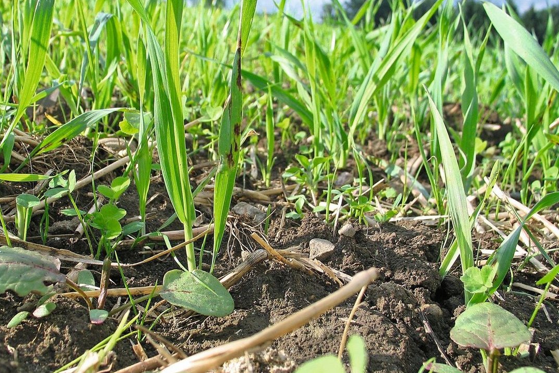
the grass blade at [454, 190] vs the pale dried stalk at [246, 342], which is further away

The grass blade.

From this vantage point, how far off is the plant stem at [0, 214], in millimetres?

Approximately 297 mm.

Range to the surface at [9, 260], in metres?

Approximately 0.257 m.

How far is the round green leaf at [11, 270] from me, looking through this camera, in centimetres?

Approximately 25.4 cm.

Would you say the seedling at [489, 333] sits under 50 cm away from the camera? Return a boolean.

True

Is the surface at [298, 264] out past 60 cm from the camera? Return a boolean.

False

